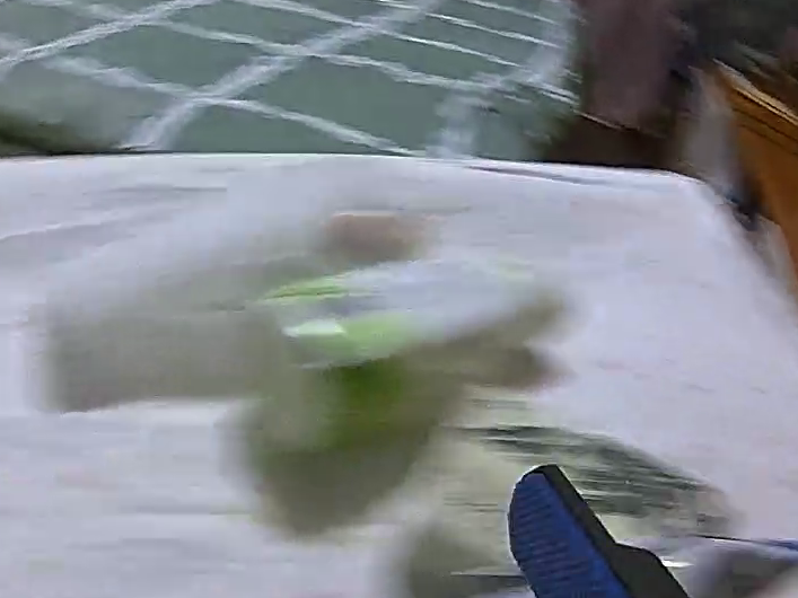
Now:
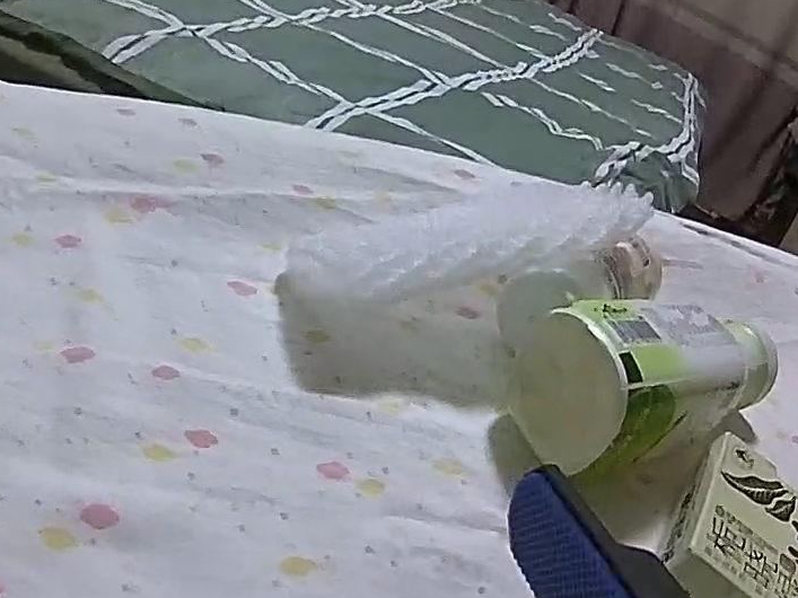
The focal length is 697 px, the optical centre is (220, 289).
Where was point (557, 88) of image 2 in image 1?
[413, 35]
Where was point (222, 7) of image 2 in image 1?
[69, 21]
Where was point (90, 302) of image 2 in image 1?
out of view
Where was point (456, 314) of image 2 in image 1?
[218, 309]
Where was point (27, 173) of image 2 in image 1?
out of view
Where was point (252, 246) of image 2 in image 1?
[21, 284]
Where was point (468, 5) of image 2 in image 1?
out of view
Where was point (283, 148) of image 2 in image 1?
[51, 183]
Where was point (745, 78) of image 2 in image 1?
out of view
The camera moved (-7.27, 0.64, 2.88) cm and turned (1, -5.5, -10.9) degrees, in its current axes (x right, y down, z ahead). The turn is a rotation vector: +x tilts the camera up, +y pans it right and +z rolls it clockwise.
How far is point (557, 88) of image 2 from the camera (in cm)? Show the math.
Match in image 1: (413, 35)
Lens distortion: too large to triangulate
Estimated depth ≈ 122.9 cm
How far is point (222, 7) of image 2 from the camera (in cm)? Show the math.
Match in image 1: (69, 21)
Lens distortion: too large to triangulate
Estimated depth ≈ 121.1 cm
